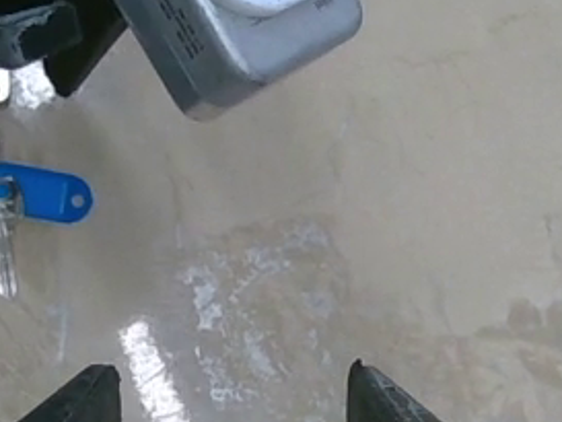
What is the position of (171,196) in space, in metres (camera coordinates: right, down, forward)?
(-0.050, -0.006, 0.373)

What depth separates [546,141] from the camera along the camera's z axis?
1.438ft

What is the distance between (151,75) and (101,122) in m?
0.034

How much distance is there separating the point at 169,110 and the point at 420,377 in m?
0.173

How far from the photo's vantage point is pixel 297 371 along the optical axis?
367mm

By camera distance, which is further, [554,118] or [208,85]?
[554,118]

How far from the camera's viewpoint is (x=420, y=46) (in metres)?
0.432

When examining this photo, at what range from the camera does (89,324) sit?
34.7 cm

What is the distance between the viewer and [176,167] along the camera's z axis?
377 millimetres

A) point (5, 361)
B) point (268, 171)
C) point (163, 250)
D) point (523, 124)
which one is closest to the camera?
point (5, 361)

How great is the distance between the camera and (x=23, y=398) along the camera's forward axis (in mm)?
330

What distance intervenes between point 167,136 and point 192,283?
2.75 inches

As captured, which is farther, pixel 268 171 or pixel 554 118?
pixel 554 118

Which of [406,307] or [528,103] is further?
[528,103]

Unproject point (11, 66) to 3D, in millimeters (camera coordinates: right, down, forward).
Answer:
(-64, -34, 191)

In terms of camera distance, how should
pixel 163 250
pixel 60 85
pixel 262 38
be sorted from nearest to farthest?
pixel 262 38 < pixel 60 85 < pixel 163 250

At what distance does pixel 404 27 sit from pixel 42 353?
246 millimetres

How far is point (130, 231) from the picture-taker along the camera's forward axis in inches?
14.28

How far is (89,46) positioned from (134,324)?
0.126 meters

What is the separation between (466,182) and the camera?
418mm

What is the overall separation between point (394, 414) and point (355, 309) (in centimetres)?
27.1

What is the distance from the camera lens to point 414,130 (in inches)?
16.45

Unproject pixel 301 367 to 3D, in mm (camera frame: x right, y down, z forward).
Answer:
(9, 72, 367)
